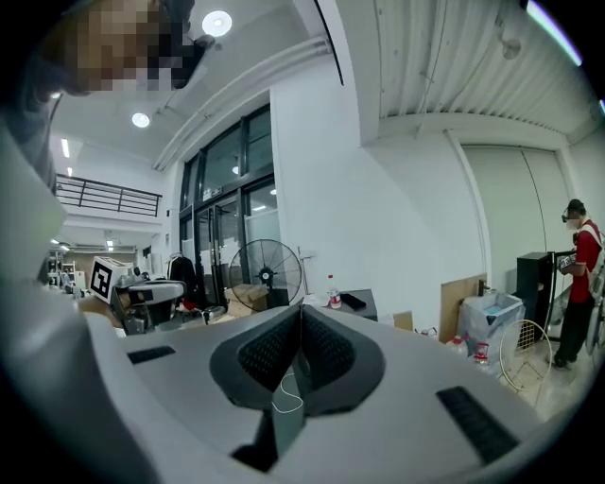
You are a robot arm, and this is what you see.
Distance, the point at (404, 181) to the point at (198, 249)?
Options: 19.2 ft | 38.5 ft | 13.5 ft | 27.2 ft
13.5 ft
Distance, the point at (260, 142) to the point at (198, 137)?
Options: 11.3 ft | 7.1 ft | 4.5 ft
7.1 ft
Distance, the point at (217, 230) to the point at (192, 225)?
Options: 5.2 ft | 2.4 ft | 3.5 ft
3.5 ft
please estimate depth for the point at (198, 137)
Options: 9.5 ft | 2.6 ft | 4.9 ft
9.5 ft
